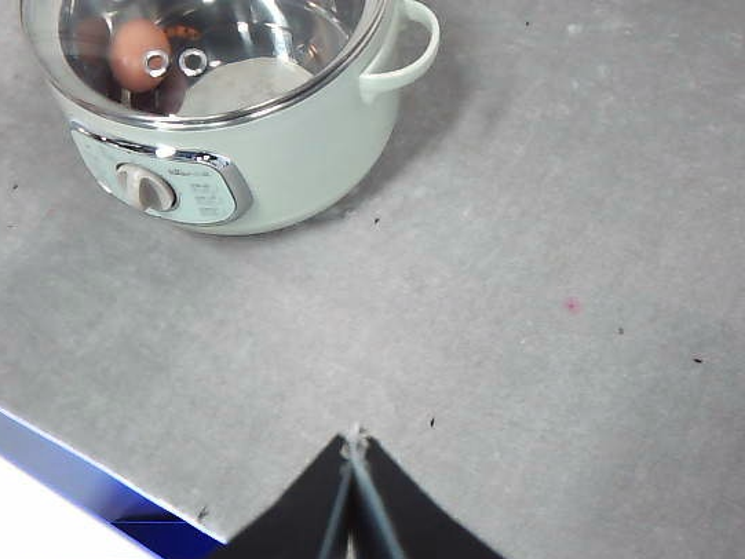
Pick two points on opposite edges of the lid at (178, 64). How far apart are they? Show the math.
True size: about 18.7 cm
Endpoints: (43, 64), (346, 64)
Apparent size = 346 - 43 = 303 px
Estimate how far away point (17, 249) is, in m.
0.48
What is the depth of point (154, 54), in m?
0.45
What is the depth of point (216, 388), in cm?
43.4
